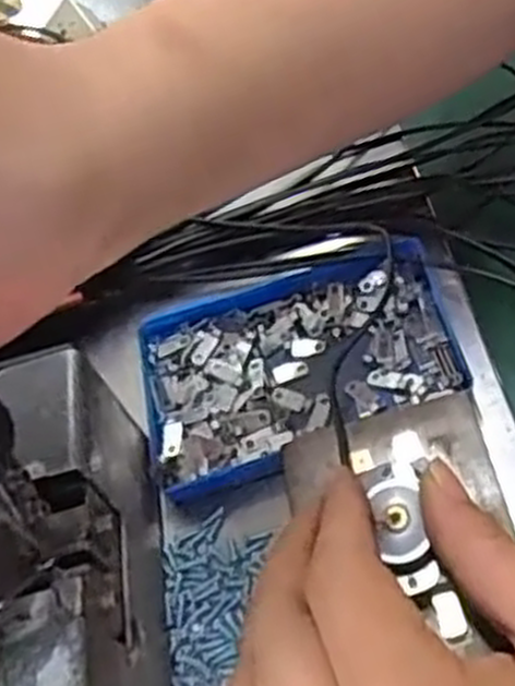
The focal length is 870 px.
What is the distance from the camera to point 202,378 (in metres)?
0.339

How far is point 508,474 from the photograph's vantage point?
11.91 inches

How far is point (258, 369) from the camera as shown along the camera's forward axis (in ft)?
1.108

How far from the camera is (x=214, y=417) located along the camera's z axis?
1.081ft

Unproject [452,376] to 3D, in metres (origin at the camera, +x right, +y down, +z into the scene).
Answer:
(0.070, 0.011, 0.314)

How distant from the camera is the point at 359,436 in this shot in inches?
11.51

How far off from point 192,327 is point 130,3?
1.388ft

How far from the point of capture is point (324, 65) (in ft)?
0.762

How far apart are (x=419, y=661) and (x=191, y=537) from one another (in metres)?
0.125

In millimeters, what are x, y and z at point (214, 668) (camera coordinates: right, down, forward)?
(-11, 95, 293)

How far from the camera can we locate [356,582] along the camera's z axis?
0.225m

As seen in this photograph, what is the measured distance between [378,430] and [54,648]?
0.114 m

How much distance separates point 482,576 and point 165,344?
0.508ft

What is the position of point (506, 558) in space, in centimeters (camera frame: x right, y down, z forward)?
(6.6, 5.5, 23.8)

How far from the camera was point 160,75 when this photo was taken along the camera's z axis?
18.8cm

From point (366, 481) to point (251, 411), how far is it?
2.67 inches

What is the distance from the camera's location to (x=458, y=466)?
27.9cm
